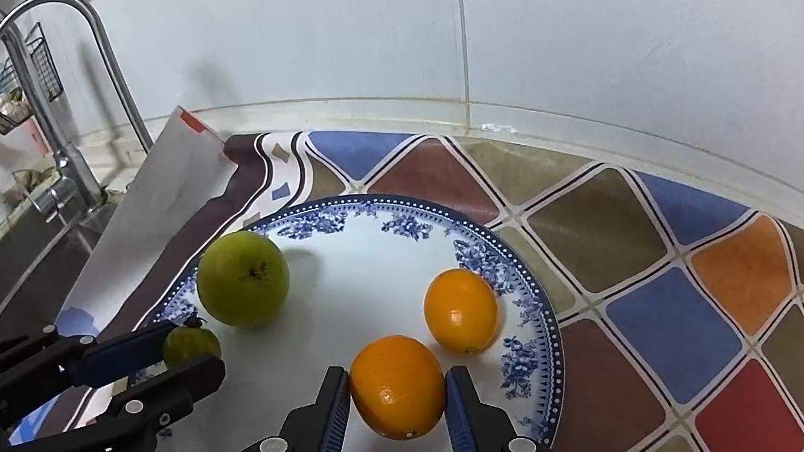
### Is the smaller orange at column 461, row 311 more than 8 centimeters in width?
No.

